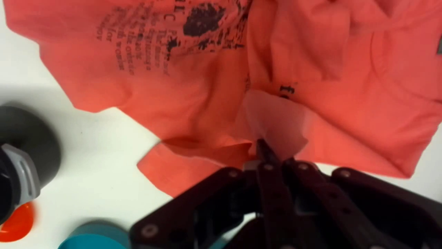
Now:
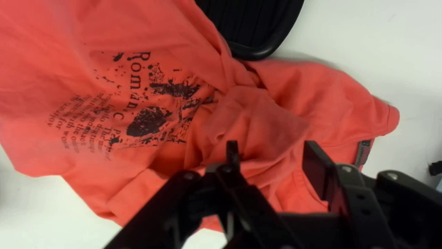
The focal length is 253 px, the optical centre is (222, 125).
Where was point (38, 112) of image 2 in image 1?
[84, 27]
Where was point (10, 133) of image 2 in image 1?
[61, 58]
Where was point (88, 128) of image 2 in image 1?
[141, 34]
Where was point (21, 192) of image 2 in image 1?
[85, 135]
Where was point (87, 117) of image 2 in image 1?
[136, 23]
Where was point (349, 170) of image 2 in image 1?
on the gripper
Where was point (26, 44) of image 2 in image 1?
out of view
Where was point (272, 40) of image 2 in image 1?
out of view
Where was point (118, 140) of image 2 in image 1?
[176, 43]
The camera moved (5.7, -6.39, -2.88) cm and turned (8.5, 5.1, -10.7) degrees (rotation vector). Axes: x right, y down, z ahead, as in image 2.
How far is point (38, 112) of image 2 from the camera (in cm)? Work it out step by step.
Same point in image 1: (84, 27)
Lens distortion: small
Without the rotation = (84, 27) rotated by (-8.5, -5.1, 10.7) degrees = (79, 39)
Disparity in y = 39 - 112 = -73 px
Pixels from centre = 39 - 125 = -86 px
Depth = (focal length * move down - pixels from centre * move ahead) / disparity = (253 * (-6.39) - (-86) * (-2.88)) / (-73) = (-1616.67 - 247.68) / (-73) = -1864.35 / (-73) = 25.5 cm
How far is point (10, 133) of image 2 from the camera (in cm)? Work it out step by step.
Same point in image 1: (61, 58)
Lens distortion: small
Without the rotation = (61, 58) rotated by (-8.5, -5.1, 10.7) degrees = (47, 63)
Disparity in y = 63 - 133 = -70 px
Pixels from centre = 63 - 125 = -62 px
Depth = (focal length * move down - pixels from centre * move ahead) / disparity = (253 * (-6.39) - (-62) * (-2.88)) / (-70) = (-1616.67 - 178.56) / (-70) = -1795.23 / (-70) = 25.6 cm
